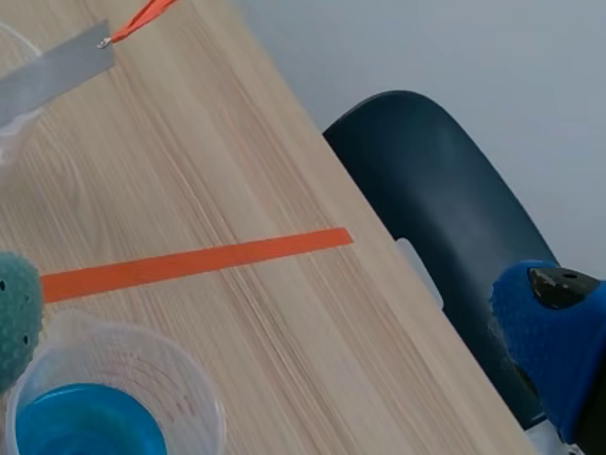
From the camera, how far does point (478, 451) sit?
48.8 cm

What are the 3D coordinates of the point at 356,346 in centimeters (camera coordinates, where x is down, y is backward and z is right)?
(10.3, -48.3, 4.6)

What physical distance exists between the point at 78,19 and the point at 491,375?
0.560m

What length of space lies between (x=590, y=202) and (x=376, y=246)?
0.574 metres

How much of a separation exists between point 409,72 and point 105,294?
800mm

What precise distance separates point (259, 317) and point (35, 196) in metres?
0.183

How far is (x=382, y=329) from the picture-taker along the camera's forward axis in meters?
0.517

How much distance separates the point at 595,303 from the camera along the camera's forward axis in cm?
8.7

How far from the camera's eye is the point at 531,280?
0.331 ft

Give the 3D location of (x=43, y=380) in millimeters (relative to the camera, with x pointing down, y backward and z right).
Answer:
(72, -264, -122)

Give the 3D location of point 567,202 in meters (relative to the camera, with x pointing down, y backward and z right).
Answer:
(-0.045, -0.990, 0.472)

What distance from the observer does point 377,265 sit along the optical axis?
57.6cm

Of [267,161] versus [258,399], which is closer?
[258,399]

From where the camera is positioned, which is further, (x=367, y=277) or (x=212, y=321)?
(x=367, y=277)

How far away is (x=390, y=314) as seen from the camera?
53.6cm

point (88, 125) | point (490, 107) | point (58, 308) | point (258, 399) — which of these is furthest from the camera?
point (490, 107)

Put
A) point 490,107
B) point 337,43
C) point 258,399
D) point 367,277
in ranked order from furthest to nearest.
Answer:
point 337,43 → point 490,107 → point 367,277 → point 258,399

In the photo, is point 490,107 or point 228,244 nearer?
point 228,244

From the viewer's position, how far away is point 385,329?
519mm

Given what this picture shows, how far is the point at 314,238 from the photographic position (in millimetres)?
543

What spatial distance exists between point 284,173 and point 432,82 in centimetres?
54.5

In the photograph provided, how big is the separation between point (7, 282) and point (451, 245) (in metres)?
0.618

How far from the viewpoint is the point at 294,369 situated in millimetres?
427
